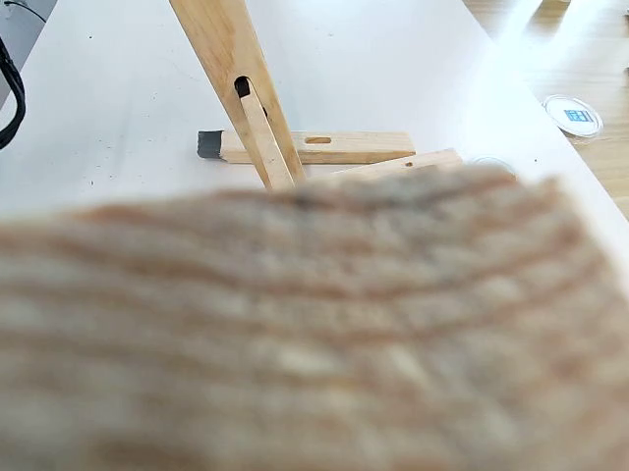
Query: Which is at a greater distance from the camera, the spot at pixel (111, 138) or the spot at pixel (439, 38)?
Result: I'd go with the spot at pixel (439, 38).
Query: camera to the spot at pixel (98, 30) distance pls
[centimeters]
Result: The spot at pixel (98, 30) sits about 42.9 cm away.
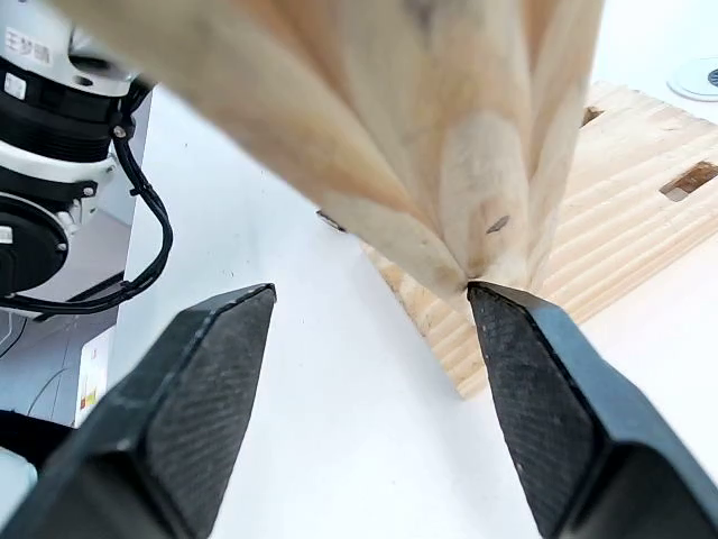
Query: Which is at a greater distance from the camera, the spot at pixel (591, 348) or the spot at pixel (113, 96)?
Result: I'd go with the spot at pixel (113, 96).
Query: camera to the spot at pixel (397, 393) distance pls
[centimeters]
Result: The spot at pixel (397, 393) sits about 21.7 cm away.
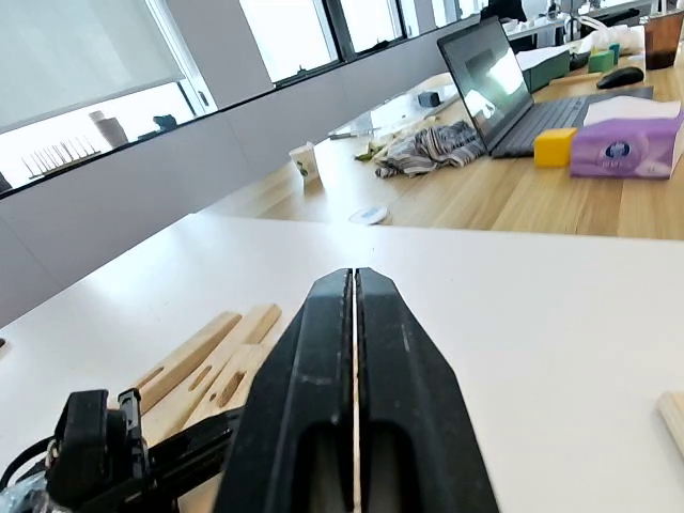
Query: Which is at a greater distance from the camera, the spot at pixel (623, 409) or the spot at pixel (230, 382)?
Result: I'd go with the spot at pixel (230, 382).
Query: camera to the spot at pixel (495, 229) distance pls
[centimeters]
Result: The spot at pixel (495, 229) sits about 45.1 cm away.
